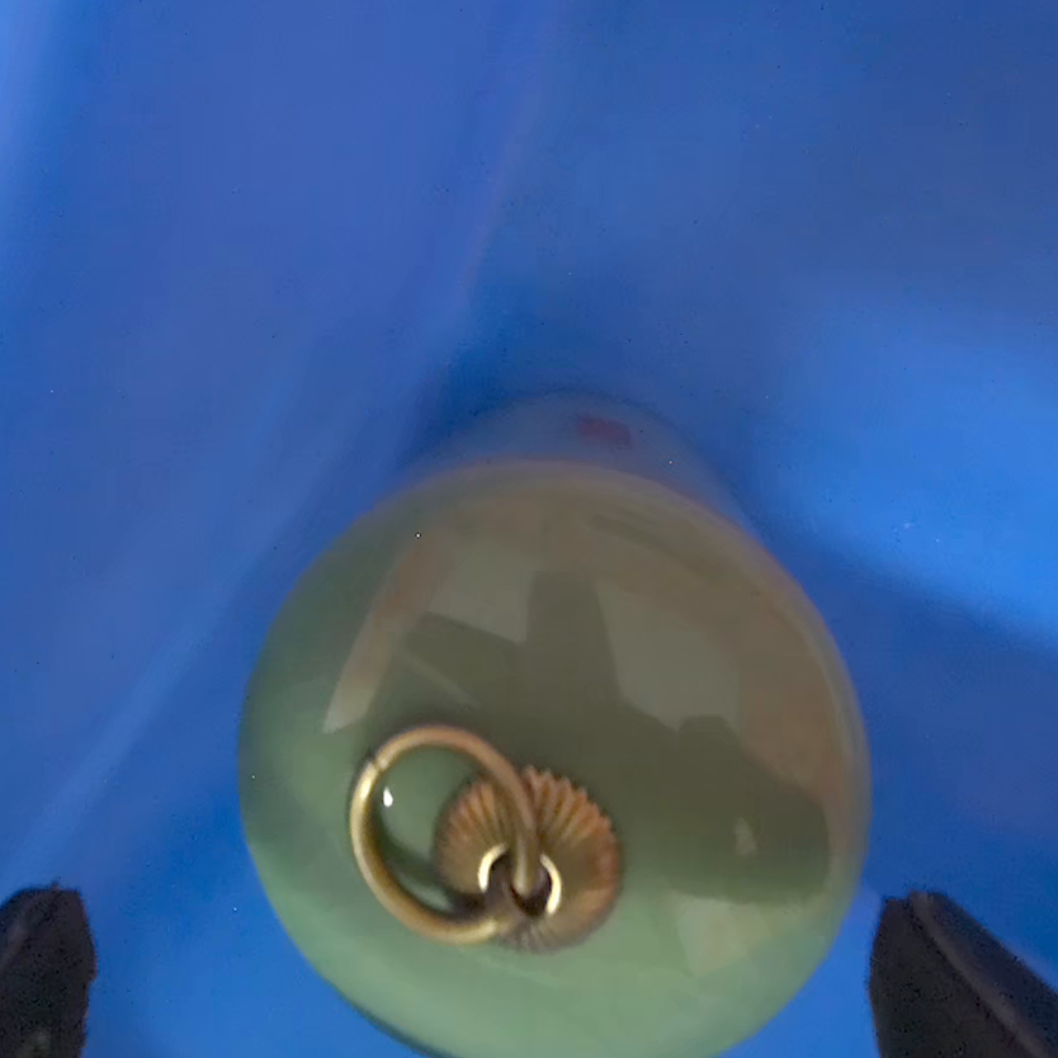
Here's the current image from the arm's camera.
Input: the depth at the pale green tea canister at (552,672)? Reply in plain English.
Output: Looking through the camera, the pale green tea canister at (552,672) is about 9.6 centimetres away.
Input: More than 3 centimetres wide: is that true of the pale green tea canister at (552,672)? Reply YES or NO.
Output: YES.
